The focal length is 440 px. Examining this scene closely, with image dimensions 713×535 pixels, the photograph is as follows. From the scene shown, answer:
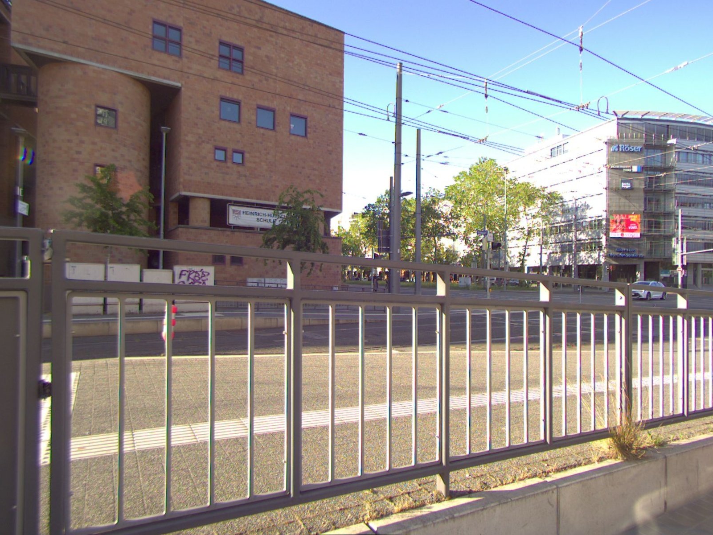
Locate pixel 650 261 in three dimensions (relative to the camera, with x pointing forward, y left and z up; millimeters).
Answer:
(68535, -46034, 879)

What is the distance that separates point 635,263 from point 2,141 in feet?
254

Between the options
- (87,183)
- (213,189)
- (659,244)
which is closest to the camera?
(87,183)

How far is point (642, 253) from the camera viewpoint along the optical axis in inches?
2578

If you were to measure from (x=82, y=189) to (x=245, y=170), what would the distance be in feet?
36.4

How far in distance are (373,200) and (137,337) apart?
2564 inches

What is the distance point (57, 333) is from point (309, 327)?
5496mm

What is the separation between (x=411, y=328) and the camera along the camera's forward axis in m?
11.5

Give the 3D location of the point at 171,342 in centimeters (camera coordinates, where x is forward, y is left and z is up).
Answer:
(864, 364, -142)

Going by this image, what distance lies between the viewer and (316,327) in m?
11.7

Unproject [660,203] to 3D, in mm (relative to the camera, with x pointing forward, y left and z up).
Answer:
(67427, -46779, 9539)

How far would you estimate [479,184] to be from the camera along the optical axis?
66.3 metres

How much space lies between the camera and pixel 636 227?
64671mm

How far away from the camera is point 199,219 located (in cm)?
2887

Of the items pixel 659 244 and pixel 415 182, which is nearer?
pixel 415 182

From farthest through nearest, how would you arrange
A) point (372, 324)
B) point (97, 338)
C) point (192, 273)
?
point (192, 273) → point (372, 324) → point (97, 338)

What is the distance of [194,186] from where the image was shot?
28.5 meters

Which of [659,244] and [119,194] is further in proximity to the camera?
[659,244]

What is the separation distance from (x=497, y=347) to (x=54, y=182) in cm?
2654

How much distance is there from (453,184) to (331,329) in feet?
207

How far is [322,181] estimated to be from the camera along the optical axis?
33.8 m

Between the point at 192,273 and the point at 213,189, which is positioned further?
the point at 213,189

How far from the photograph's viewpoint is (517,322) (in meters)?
13.3
